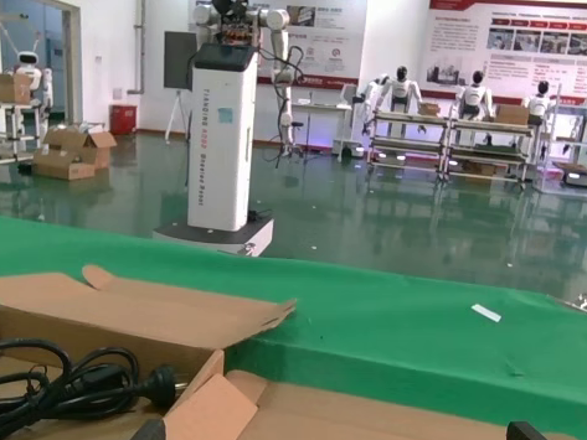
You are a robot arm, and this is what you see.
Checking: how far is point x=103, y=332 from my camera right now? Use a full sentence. Point x=103, y=332 appears at a camera distance of 459 millimeters.
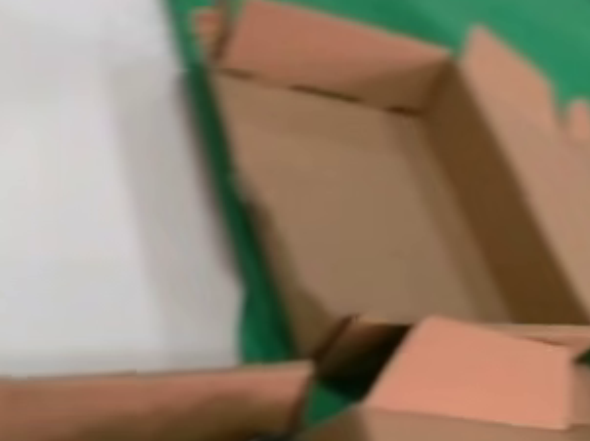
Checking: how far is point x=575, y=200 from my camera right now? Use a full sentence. Point x=575, y=200 appears at a camera distance of 593 millimeters.
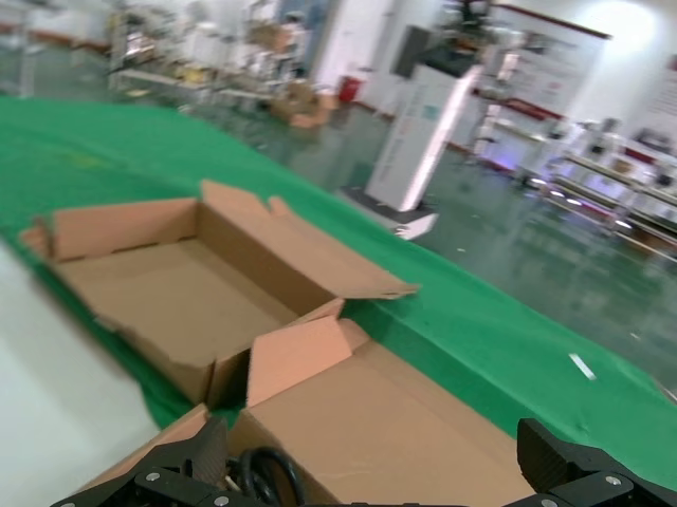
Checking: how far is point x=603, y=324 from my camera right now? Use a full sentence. Point x=603, y=324 appears at a camera distance of 2895 millimeters.
